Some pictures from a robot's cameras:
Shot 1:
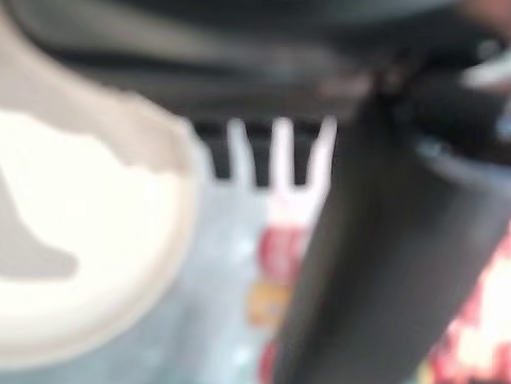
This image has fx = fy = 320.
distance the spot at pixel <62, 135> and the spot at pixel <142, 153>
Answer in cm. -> 5.3 cm or so.
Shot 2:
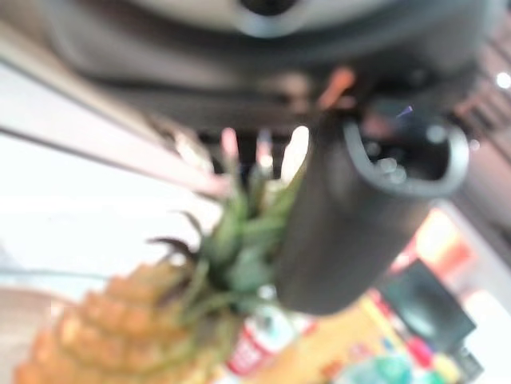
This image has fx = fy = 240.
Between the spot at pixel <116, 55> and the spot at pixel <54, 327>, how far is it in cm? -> ~11.8 cm
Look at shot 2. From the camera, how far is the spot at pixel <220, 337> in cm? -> That's 10.7 cm.
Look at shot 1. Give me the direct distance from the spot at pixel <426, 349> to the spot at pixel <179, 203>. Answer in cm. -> 21.8 cm or so.
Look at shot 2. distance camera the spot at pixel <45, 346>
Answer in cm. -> 10.1 cm from the camera.
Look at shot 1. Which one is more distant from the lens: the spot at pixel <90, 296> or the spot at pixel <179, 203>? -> That's the spot at pixel <179, 203>.
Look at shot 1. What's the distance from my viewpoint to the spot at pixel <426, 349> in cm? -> The camera is 6.6 cm from the spot at pixel <426, 349>.
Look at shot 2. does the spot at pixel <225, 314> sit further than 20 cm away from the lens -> no
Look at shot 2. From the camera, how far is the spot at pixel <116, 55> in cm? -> Roughly 4.7 cm from the viewpoint.
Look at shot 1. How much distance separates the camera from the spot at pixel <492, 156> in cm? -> Depth: 5.5 cm.
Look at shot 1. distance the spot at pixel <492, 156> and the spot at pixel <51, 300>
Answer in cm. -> Looks like 21.3 cm.
